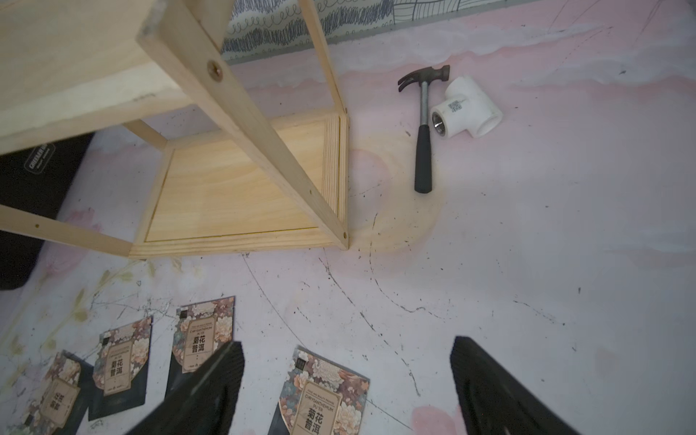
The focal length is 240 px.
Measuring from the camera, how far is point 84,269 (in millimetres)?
372

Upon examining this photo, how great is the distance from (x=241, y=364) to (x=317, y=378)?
168 millimetres

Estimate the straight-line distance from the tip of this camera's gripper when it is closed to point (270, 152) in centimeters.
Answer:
9.5

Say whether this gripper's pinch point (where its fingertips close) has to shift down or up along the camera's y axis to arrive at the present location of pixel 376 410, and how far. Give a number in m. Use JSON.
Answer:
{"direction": "down", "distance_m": 0.112}

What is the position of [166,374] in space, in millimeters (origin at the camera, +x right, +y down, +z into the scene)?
(-203, 173, 277)

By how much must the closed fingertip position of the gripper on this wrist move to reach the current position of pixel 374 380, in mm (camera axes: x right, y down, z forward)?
(27, 93, 128)

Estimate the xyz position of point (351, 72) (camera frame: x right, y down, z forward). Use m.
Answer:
(0.011, -0.200, 0.374)

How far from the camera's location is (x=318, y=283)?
10.62 inches

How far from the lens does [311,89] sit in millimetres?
383

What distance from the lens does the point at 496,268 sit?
230mm

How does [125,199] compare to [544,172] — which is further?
[125,199]

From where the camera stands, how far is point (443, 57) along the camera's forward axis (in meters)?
0.339

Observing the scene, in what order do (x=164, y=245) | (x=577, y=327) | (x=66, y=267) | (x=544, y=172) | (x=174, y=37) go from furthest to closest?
(x=66, y=267) → (x=164, y=245) → (x=544, y=172) → (x=577, y=327) → (x=174, y=37)

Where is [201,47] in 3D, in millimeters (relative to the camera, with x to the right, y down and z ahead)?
(-52, -56, 88)

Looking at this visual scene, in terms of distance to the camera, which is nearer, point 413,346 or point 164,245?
point 413,346

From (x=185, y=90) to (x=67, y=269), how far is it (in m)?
0.494

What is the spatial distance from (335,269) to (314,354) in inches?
3.17

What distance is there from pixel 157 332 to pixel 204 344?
76 mm

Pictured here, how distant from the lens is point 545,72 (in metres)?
0.290

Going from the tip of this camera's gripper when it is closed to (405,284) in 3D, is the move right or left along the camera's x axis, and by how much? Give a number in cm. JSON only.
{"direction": "right", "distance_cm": 6.1}

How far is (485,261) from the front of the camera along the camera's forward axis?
23.5 cm

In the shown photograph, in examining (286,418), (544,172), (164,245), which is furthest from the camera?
(164,245)

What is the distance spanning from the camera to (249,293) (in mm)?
287

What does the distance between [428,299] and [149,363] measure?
32.9 centimetres

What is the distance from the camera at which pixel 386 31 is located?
41.1 centimetres

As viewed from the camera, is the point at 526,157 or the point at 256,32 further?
the point at 256,32

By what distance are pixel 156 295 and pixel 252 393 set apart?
0.186 metres
